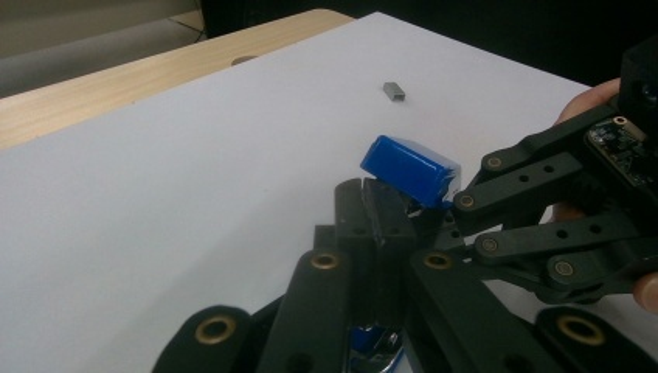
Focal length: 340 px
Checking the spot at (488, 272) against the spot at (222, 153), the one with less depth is the spot at (488, 272).
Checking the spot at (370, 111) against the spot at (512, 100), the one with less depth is the spot at (370, 111).
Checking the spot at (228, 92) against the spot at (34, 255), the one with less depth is the spot at (34, 255).
